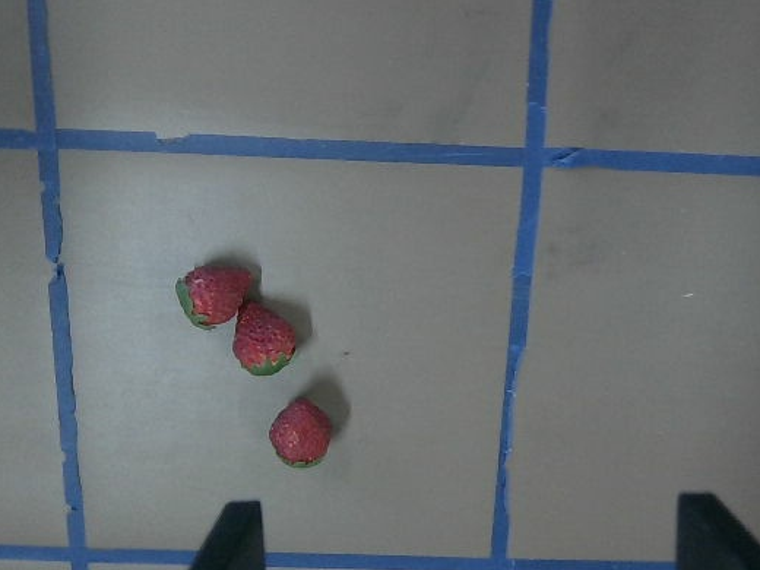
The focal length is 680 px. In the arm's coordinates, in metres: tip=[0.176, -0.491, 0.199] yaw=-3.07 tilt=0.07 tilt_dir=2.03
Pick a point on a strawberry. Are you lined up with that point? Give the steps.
Strawberry: at (300, 433)
Where the gripper would land: (429, 311)
Gap right in the image ≈ -0.069 m
Gap up in the image ≈ -0.056 m
Image right, in the arm's axes = (cos(yaw), sin(yaw)) = (cos(-3.07), sin(-3.07)) = (-0.997, -0.072)
Image up, in the arm's axes = (-sin(yaw), cos(yaw)) = (0.072, -0.997)
Move = gap right × image right + gap up × image up = -0.069 × (-0.997, -0.072) + (-0.056) × (0.072, -0.997) = (0.065, 0.061) m
Goal = tip + move = (0.176, -0.491) + (0.065, 0.061) = (0.241, -0.430) m
Distance to move = √(0.065² + 0.061²) = 0.089 m
Lined up (within 0.02 m)? 0.089 ≥ 0.02, so no
